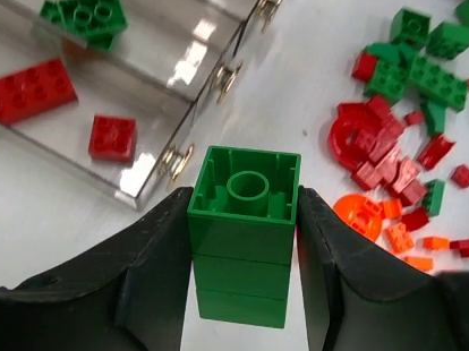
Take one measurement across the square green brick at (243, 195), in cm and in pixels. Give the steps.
Actual size ≈ 3.6 cm
Endpoints: (237, 258), (249, 150)
Size in pixels = √((249 − 237)² + (258 − 150)²) = 109 px
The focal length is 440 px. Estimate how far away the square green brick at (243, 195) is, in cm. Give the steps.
Distance = focal length × actual size ÷ size in pixels = 440 × 3.6 ÷ 109 = 14.5 cm
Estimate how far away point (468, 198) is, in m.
0.414
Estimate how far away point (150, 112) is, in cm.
37.4
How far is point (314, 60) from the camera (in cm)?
42.2
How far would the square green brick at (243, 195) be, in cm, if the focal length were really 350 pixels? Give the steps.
Distance = focal length × actual size ÷ size in pixels = 350 × 3.6 ÷ 109 = 11.6 cm
